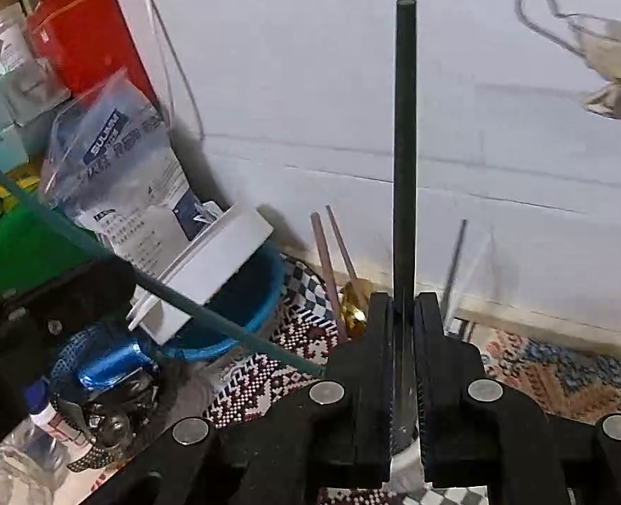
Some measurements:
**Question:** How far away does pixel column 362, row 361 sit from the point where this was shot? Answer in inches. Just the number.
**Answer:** 3.7

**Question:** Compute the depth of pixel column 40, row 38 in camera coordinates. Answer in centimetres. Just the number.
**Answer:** 42.5

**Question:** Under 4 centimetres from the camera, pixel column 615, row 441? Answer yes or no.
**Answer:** no

